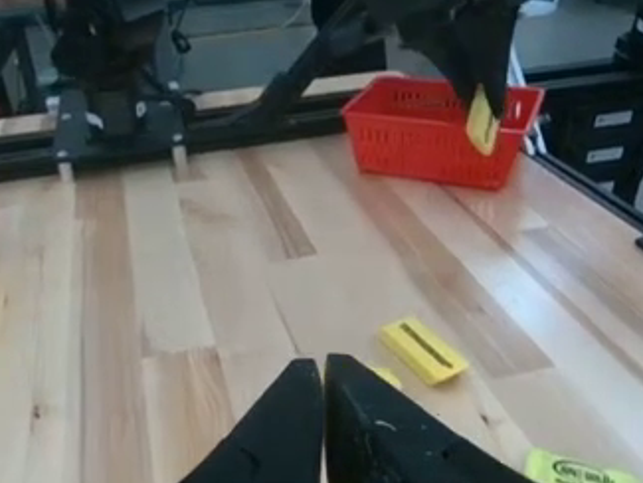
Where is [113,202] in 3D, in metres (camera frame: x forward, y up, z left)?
(0.540, 0.033, 0.179)

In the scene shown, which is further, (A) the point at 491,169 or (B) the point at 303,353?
(A) the point at 491,169

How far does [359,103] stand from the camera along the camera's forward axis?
0.595 meters

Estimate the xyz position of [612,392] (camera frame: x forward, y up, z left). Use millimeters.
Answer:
(343, -79, -151)

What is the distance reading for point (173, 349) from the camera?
0.373 metres

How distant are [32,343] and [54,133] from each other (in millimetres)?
324

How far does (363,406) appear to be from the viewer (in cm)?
8.4

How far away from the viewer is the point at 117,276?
44.3 centimetres

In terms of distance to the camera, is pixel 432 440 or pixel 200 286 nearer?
pixel 432 440

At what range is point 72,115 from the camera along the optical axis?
633 mm

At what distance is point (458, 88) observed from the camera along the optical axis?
45.8cm

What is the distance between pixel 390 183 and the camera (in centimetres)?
56.8

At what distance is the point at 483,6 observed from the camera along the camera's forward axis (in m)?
0.419

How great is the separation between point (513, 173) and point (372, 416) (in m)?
0.530

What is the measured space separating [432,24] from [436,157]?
138 mm

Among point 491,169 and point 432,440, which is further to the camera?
point 491,169

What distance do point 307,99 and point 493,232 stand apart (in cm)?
29.5

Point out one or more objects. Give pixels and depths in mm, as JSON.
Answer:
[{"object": "red tray", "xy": [434, 127], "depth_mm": 537}, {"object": "block", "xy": [481, 117], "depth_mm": 468}]
